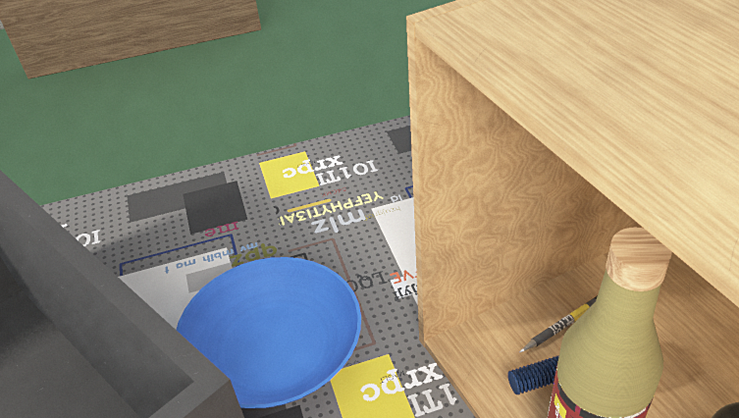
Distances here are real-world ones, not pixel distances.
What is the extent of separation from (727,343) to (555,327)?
0.465 ft

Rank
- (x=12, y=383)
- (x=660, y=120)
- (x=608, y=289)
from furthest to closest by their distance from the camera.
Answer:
1. (x=12, y=383)
2. (x=608, y=289)
3. (x=660, y=120)

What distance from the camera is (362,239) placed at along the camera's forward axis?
71.9 cm

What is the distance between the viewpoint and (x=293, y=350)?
0.619 meters

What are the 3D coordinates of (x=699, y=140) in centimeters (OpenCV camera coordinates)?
(14.6, -3.0, 31.1)

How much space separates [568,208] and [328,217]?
0.856 ft

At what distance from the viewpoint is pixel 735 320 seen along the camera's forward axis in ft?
1.977

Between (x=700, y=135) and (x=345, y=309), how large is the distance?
0.376 metres

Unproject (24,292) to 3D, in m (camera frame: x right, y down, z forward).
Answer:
(-0.336, 0.082, 0.695)

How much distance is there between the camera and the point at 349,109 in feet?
6.956

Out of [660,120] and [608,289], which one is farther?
[608,289]

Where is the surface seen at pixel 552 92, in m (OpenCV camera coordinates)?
(0.089, -0.057, 0.346)

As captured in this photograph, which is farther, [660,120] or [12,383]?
[12,383]

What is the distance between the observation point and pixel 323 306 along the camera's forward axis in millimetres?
645

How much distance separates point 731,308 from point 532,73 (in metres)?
0.378

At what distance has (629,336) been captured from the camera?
0.387 meters

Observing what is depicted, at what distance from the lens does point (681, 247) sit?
270 millimetres

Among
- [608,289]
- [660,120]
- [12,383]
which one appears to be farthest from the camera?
[12,383]

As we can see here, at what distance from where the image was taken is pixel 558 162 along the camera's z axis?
0.549 metres

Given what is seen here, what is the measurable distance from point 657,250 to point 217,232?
0.490 metres

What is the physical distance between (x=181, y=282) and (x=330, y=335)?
6.67 inches

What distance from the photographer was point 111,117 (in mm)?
2178

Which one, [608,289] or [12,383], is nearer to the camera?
[608,289]
